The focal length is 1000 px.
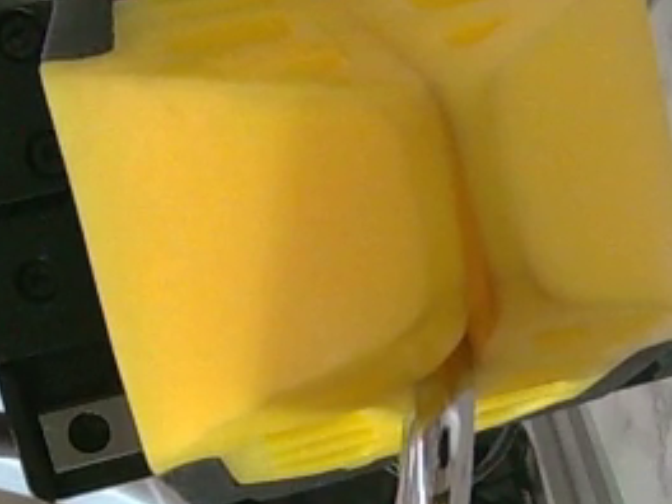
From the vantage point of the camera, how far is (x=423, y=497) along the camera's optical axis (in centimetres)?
6.8

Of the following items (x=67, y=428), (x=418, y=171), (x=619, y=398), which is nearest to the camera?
(x=418, y=171)

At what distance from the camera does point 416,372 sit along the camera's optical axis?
0.204ft

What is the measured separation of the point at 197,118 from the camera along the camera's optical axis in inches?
2.73

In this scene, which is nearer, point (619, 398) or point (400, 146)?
point (400, 146)

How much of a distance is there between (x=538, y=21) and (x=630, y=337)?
0.023m

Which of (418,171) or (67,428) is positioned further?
(67,428)

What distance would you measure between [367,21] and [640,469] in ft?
1.210

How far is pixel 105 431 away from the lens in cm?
14.3

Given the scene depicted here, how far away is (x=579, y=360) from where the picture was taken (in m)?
0.070

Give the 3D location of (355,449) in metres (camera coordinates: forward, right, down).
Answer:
(0.082, 0.002, 0.016)

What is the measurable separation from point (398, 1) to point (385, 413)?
0.034 meters

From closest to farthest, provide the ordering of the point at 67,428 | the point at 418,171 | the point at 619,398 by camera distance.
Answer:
the point at 418,171, the point at 67,428, the point at 619,398

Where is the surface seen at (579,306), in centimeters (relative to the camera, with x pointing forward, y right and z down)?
(6.3, 1.5, 0.4)

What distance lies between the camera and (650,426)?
41.4 centimetres

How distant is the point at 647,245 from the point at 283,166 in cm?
2.7

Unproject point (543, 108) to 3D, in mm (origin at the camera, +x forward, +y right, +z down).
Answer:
(65, 13, -9)

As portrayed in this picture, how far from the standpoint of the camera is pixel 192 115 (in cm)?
6.9

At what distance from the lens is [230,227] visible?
6.8 cm

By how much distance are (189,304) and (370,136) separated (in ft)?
0.067

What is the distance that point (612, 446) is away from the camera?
16.92 inches

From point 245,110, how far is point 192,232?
0.40 inches
